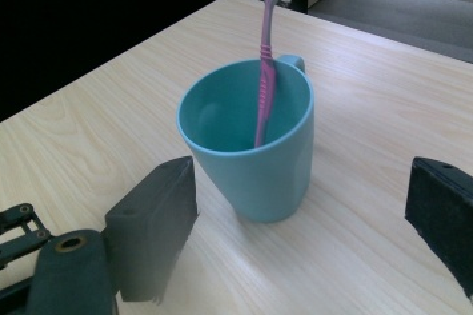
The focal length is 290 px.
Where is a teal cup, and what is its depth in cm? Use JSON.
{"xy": [260, 176], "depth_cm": 17.2}
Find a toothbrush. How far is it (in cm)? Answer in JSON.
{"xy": [267, 90], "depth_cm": 19.7}
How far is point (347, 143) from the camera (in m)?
0.274
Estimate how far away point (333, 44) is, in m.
0.378
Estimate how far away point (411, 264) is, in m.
0.200
